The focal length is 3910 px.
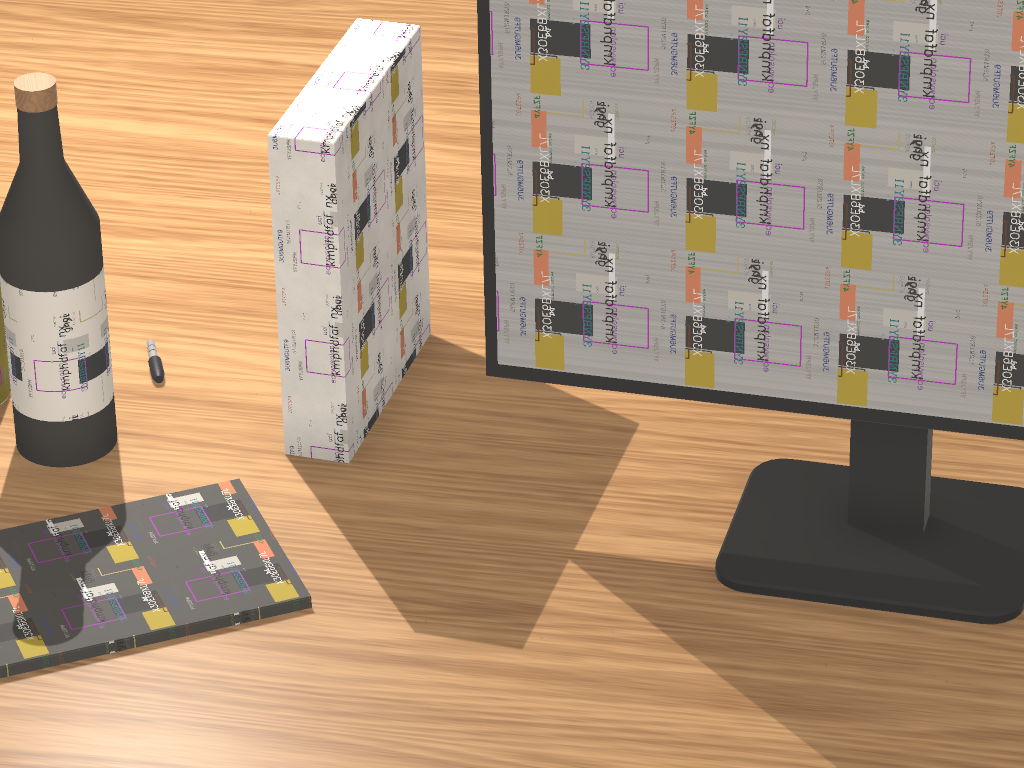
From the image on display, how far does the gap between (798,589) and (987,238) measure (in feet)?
0.94

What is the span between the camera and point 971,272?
8.750 feet

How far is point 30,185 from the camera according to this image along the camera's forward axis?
9.225 ft

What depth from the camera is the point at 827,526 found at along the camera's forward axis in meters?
2.81

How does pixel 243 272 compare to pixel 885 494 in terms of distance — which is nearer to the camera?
pixel 885 494

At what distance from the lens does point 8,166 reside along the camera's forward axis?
3328 mm

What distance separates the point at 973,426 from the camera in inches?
107.44

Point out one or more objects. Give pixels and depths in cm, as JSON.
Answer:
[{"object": "plug", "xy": [155, 363], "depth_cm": 302.0}, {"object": "bottle", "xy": [54, 296], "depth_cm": 283.7}]

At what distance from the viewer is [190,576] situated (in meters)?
2.77

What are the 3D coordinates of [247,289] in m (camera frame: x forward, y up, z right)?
(3.138, 0.076, -0.212)

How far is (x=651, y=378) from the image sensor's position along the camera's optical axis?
2777 millimetres

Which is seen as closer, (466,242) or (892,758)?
(892,758)

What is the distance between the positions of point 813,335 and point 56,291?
1.813ft

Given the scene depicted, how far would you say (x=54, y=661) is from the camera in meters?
2.69

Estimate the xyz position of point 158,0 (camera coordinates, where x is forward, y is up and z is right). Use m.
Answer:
(3.605, 0.354, -0.326)

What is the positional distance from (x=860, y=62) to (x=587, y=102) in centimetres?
19.5

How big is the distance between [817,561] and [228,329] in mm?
567

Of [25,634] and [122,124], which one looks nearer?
[25,634]
